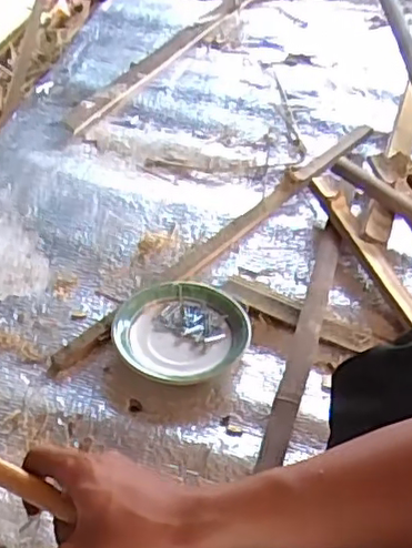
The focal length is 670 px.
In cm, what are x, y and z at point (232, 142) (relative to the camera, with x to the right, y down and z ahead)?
(3.4, -17.1, 90.0)

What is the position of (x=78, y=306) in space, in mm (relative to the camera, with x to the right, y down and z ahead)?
(-135, 35, 703)

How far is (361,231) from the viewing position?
73.9cm

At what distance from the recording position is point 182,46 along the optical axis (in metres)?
1.032

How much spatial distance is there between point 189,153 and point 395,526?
62.0cm

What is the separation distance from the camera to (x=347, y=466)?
1.192 feet

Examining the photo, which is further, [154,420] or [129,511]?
[154,420]

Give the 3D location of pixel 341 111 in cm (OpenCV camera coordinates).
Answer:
(18.1, -21.6, 93.2)

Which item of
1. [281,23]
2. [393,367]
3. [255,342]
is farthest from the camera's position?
[281,23]

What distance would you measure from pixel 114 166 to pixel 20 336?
28.2cm

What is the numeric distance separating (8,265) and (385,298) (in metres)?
0.407

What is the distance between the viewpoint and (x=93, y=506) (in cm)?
38.1

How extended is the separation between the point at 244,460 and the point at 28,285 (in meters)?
0.310

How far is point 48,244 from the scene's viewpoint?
29.90 inches

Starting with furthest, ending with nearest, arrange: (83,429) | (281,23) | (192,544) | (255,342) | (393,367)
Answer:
(281,23) → (255,342) → (83,429) → (393,367) → (192,544)

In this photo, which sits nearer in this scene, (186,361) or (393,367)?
(393,367)

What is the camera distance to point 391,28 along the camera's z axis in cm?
106.0

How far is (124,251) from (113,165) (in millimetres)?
159

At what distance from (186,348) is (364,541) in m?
0.328

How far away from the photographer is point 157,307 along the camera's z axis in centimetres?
69.2

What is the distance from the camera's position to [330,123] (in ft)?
3.017

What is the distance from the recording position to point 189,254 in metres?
0.741

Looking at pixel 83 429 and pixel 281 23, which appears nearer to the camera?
pixel 83 429
